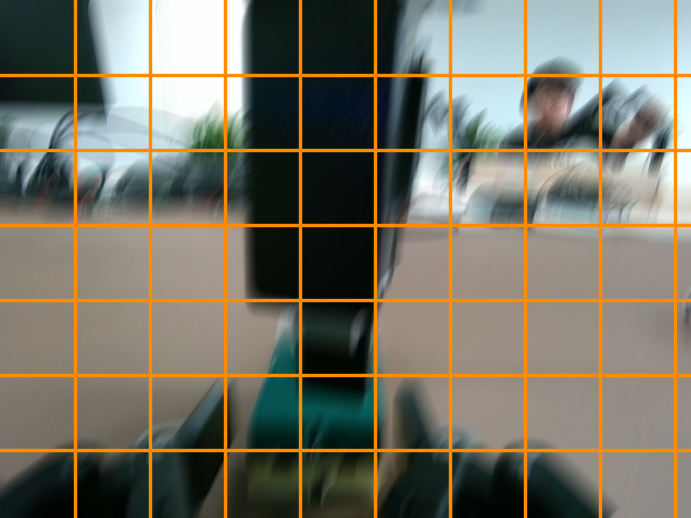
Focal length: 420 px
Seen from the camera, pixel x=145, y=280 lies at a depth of 343mm.
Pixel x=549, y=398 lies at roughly 201mm from the camera.
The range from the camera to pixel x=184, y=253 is 420mm.
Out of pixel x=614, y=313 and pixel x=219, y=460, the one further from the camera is pixel x=614, y=313.
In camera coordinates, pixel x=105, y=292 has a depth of 311mm.
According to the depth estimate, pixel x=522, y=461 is 104mm from the camera.
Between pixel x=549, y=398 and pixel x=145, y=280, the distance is 304mm.
